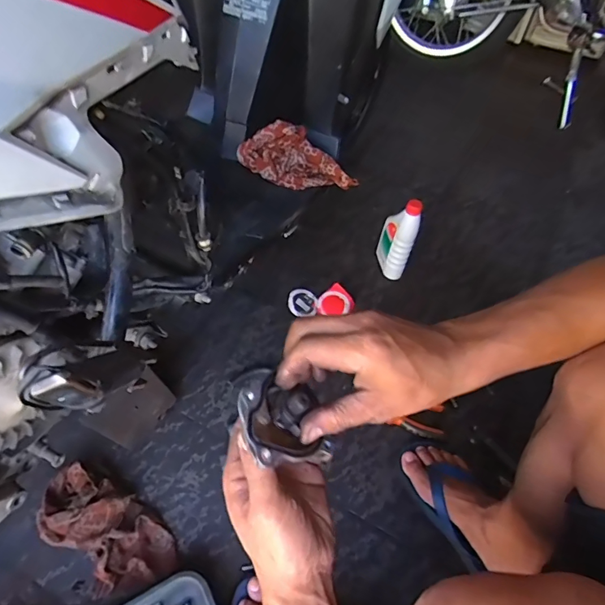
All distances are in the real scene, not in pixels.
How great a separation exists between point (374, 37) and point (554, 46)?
1581 mm

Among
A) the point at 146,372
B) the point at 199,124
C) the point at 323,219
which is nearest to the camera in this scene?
the point at 146,372

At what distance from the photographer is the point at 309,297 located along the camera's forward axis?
0.928m

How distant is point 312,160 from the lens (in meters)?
0.739

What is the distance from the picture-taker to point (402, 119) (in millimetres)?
1397

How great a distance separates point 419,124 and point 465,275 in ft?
2.146

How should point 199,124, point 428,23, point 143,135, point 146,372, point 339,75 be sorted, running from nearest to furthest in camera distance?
1. point 143,135
2. point 146,372
3. point 339,75
4. point 199,124
5. point 428,23

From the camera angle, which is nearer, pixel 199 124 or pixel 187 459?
pixel 187 459

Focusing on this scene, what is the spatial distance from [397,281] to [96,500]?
0.722 meters

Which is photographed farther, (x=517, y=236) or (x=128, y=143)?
(x=517, y=236)

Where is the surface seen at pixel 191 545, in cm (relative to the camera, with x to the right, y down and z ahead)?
(-16.5, 36.1, 64.2)

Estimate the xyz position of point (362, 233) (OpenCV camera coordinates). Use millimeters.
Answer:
(147, -169, 1050)

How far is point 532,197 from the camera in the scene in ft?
4.499

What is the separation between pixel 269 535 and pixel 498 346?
0.698 feet

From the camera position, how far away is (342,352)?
0.964ft

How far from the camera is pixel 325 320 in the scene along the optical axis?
317 millimetres

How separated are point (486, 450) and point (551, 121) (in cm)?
126.1

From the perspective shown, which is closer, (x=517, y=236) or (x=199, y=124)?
(x=199, y=124)

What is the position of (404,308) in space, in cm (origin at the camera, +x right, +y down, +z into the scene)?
(22.7, 1.3, 95.9)

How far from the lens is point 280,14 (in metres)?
0.681

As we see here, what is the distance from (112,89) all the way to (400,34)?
1.580 metres

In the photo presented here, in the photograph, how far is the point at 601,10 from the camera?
1.254 metres

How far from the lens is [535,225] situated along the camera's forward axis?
112.9 cm
